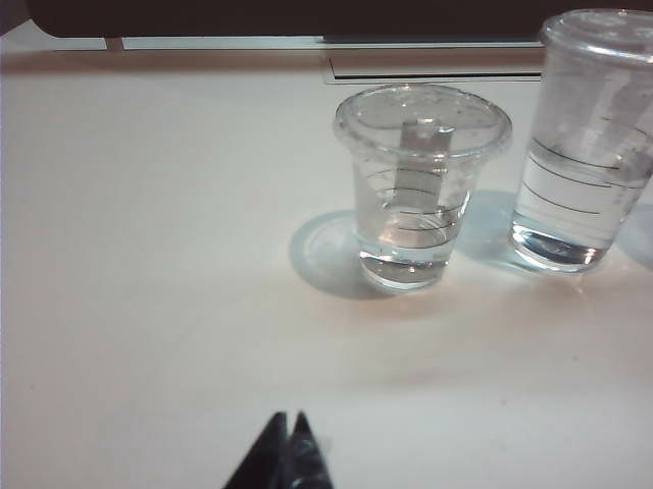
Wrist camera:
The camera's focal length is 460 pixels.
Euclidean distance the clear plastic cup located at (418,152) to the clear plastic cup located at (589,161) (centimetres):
11
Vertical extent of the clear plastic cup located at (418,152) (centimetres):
11
